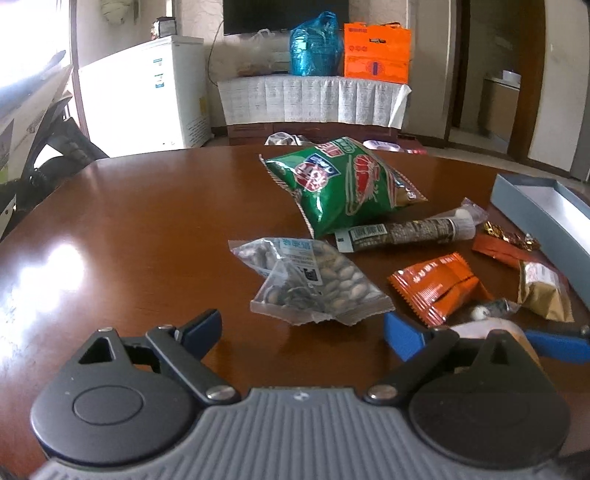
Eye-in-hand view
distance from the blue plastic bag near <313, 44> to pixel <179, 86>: 3 feet
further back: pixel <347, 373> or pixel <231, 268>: Pixel <231, 268>
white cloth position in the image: <313, 99>
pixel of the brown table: <129, 229>
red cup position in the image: Can't see any red cup
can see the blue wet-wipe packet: No
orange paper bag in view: Yes
